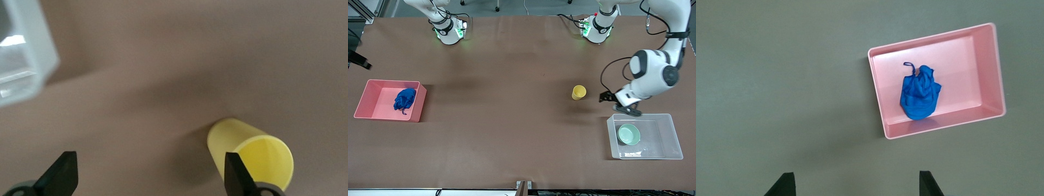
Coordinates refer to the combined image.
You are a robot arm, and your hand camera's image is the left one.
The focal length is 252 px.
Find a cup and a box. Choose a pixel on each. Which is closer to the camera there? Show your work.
Cup: pixel (249, 151), depth ≈ 31.1 cm
Box: pixel (22, 25), depth ≈ 19.3 cm
Comparison: 19.3 < 31.1
Closer: box
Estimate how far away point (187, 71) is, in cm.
30.6
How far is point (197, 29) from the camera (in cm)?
30.1
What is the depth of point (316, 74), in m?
0.340
